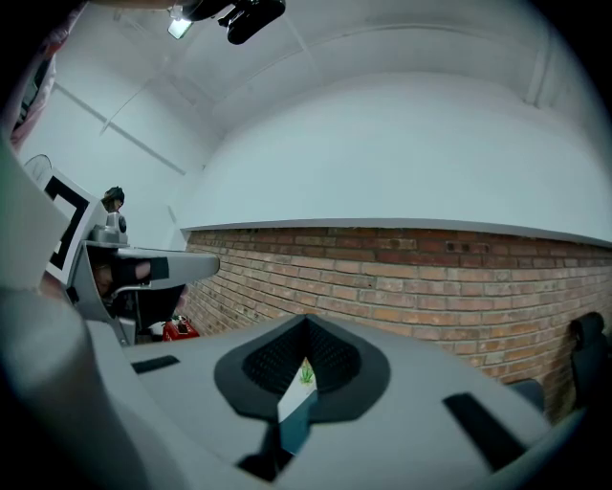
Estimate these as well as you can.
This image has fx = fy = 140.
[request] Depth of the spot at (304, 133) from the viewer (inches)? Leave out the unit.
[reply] 33.2
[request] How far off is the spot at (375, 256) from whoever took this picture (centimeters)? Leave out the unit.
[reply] 57.3
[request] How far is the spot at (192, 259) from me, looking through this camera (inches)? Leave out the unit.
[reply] 4.4
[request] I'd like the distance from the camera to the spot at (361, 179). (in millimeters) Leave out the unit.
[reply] 554
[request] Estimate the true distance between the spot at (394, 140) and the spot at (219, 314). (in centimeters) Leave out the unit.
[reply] 146.3
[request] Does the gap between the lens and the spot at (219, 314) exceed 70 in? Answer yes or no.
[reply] no
